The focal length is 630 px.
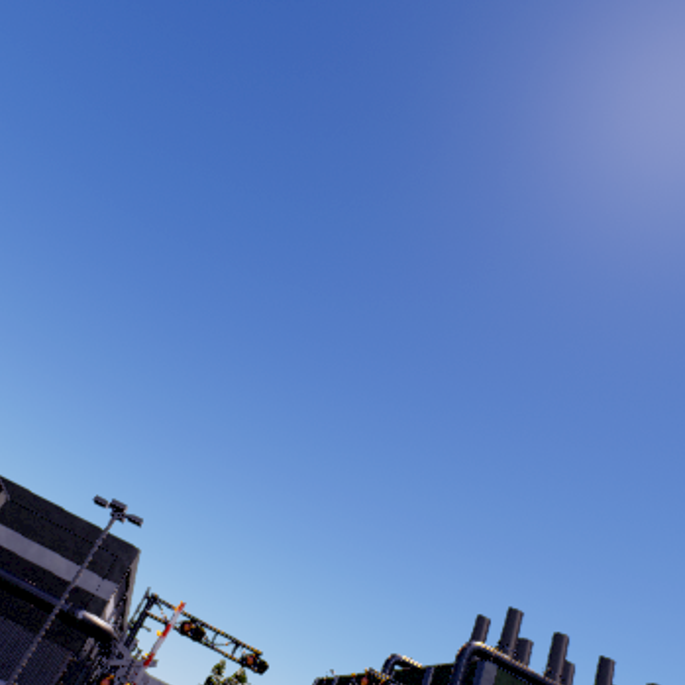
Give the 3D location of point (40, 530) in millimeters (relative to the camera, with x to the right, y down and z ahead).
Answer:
(-18404, 11529, 36287)

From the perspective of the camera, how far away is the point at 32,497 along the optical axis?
36839mm

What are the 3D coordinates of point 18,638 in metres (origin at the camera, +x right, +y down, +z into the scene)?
(-16.16, 14.81, 29.35)

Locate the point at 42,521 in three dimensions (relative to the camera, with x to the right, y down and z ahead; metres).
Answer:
(-18.42, 11.02, 36.60)

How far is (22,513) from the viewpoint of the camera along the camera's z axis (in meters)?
36.5

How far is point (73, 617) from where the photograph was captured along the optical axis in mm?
33254

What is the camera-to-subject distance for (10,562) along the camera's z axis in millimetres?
34957

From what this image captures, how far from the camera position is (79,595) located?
35256 mm

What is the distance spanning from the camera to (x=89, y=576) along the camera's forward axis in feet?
118

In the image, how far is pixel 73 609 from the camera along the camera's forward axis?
110ft

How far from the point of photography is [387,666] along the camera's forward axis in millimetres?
52424

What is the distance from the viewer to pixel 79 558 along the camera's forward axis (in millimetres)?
36236
